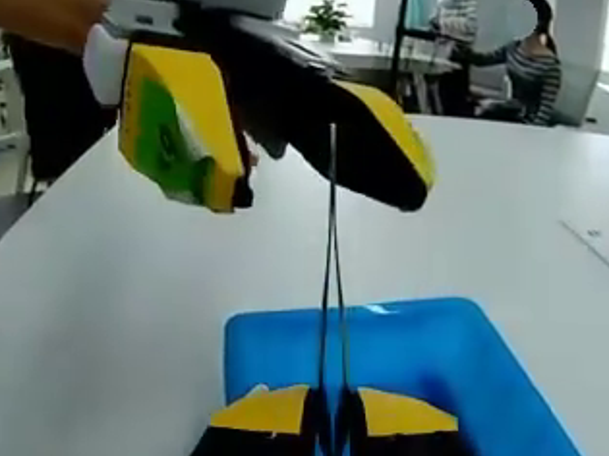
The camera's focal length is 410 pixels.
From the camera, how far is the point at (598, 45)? ~319.0 cm
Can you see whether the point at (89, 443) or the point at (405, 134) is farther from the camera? the point at (89, 443)
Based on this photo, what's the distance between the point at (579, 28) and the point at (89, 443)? ~464.6 cm
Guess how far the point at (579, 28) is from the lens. ~310.7 cm
